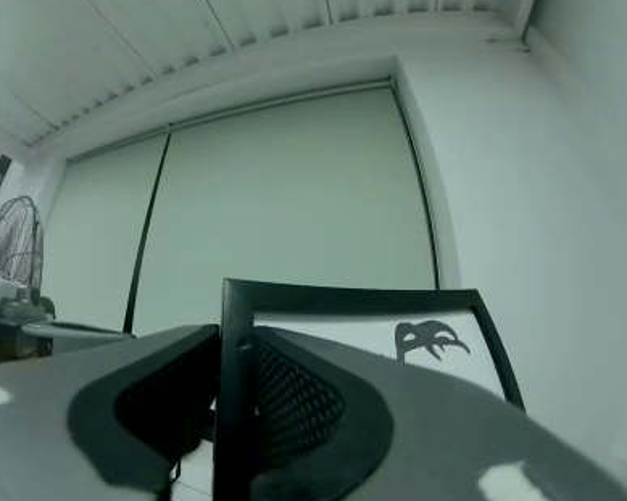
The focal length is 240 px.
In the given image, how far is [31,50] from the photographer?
613 millimetres

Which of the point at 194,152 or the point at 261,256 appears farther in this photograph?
the point at 194,152

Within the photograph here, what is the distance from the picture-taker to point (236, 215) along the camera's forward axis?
1307 mm

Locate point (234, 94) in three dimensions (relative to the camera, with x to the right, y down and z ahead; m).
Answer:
(-0.477, -1.039, 1.344)

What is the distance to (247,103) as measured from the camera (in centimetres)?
144.1

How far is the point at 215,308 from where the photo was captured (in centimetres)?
120.6

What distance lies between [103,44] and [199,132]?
101.5 cm

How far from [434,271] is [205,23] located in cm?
189.6

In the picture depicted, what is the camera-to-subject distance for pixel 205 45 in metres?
1.17

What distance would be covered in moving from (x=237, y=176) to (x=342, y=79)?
90.3 centimetres

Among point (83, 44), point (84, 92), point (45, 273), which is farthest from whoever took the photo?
point (45, 273)

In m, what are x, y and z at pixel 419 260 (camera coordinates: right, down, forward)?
(0.488, 0.052, 1.153)

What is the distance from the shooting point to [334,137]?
133.4cm

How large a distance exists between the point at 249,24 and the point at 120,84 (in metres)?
1.22

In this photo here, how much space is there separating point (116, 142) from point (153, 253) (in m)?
1.34

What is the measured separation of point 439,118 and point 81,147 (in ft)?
9.92

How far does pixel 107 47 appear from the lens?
91.3cm

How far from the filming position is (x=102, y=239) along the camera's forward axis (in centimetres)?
141.0

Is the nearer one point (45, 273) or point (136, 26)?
point (136, 26)

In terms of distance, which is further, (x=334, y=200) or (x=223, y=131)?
(x=223, y=131)

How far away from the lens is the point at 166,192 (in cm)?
141.5

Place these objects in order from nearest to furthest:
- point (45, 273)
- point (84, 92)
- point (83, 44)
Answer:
1. point (83, 44)
2. point (84, 92)
3. point (45, 273)

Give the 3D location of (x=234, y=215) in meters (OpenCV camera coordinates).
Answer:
(-0.438, -0.195, 1.310)
